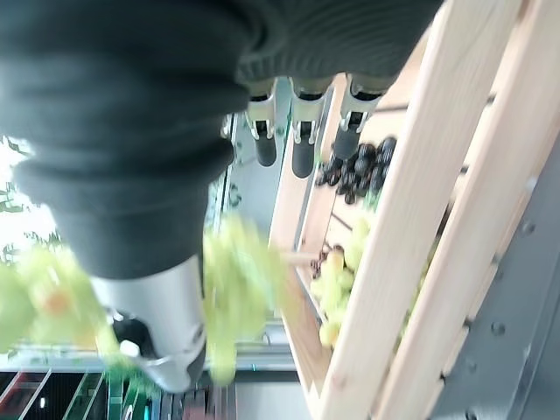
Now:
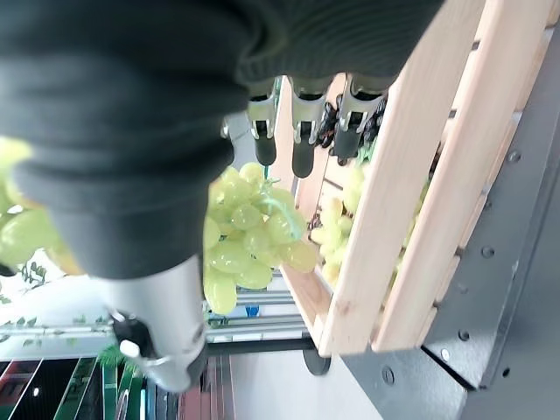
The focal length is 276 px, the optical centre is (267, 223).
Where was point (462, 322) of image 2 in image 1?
[471, 400]
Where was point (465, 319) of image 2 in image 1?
[475, 398]
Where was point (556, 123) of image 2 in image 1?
out of view
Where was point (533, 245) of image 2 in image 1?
[548, 329]
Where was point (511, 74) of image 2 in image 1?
[523, 144]
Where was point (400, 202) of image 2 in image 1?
[401, 271]
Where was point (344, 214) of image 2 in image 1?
[345, 269]
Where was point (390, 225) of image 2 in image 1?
[391, 294]
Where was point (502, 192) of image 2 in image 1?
[515, 264]
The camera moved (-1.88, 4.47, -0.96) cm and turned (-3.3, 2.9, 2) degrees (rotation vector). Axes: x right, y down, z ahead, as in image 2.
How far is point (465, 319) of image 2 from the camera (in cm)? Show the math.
Same point in image 1: (475, 398)
Lens distortion: small
Corrected for the turn = (475, 398) rotated by (3.3, -2.9, -2) degrees = (453, 364)
Disparity in y = 364 - 319 = 45 px
Pixels from centre = 364 - 223 = 141 px
Depth = (focal length * move down - pixels from centre * move ahead) / disparity = (276 * 4.47 - 141 * (-0.96)) / 45 = (1233.72 - (-135.36)) / 45 = 1369.08 / 45 = 30.4 cm
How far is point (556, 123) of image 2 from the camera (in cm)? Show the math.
Same point in image 1: out of view, so can't triangulate
Estimated depth: about 23.3 cm
